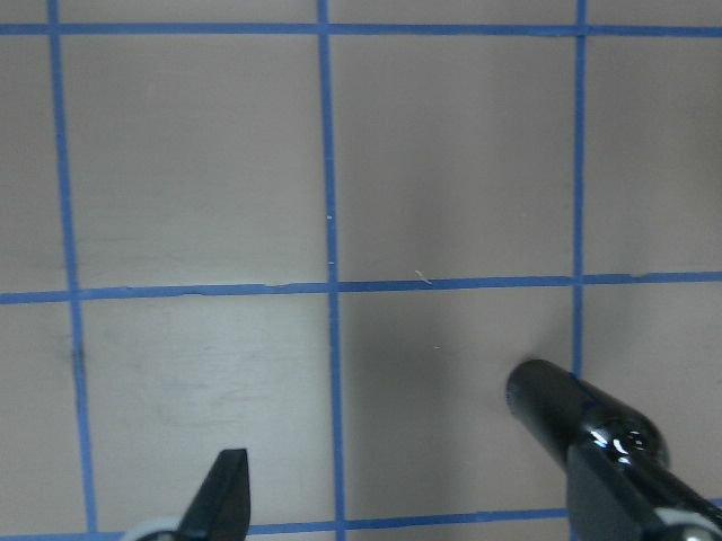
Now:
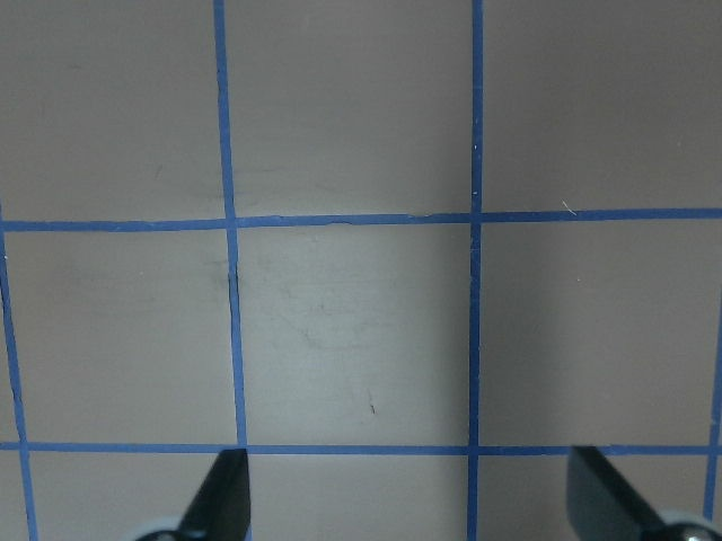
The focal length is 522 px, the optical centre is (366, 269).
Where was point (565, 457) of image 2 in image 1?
[433, 526]
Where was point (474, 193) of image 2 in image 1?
[330, 263]
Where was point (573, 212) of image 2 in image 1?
[428, 281]
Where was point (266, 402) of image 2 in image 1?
[117, 485]
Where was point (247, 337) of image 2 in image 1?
[95, 416]
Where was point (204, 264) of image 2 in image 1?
[46, 339]
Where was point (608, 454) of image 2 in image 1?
[475, 521]
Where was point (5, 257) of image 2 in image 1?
out of view
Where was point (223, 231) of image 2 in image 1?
[66, 304]
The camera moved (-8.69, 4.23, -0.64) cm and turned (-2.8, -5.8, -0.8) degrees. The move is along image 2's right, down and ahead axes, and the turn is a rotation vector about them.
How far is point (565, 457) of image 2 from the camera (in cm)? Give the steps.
Match in image 1: (433, 526)
Lens distortion: small
With the camera's turn undone = (433, 526) rotated by (2.8, 5.8, 0.8) degrees = (482, 500)
Parallax in x = 482 - 565 = -83 px
Pixels from centre = 482 - 366 = 116 px
Depth = (focal length * move right - pixels from centre * move ahead) / parallax = (522 * (-8.69) - 116 * (-0.64)) / (-83) = (-4536.18 - (-74.24)) / (-83) = -4461.94 / (-83) = 53.8 cm
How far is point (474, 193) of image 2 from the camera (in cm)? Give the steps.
Match in image 1: (330, 263)
Lens distortion: small
With the camera's turn undone = (330, 263) rotated by (2.8, 5.8, 0.8) degrees = (383, 237)
Parallax in x = 383 - 474 = -91 px
Pixels from centre = 383 - 366 = 17 px
Depth = (focal length * move right - pixels from centre * move ahead) / parallax = (522 * (-8.69) - 17 * (-0.64)) / (-91) = (-4536.18 - (-10.88)) / (-91) = -4525.3 / (-91) = 49.7 cm
